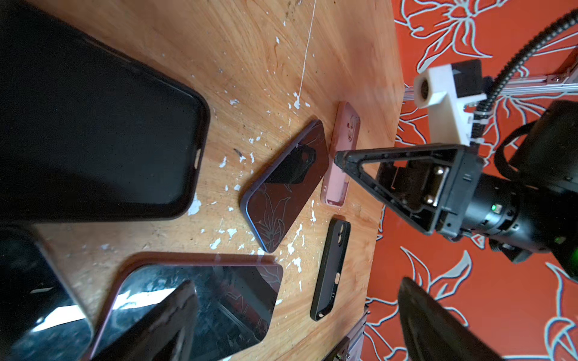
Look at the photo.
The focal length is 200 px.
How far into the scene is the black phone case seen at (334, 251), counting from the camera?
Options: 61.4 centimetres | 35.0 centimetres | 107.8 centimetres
35.0 centimetres
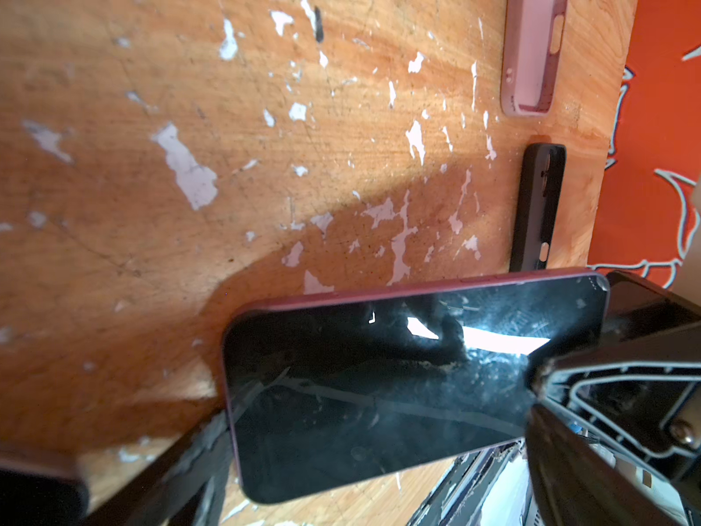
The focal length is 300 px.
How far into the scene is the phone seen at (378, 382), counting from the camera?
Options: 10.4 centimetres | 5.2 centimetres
10.4 centimetres
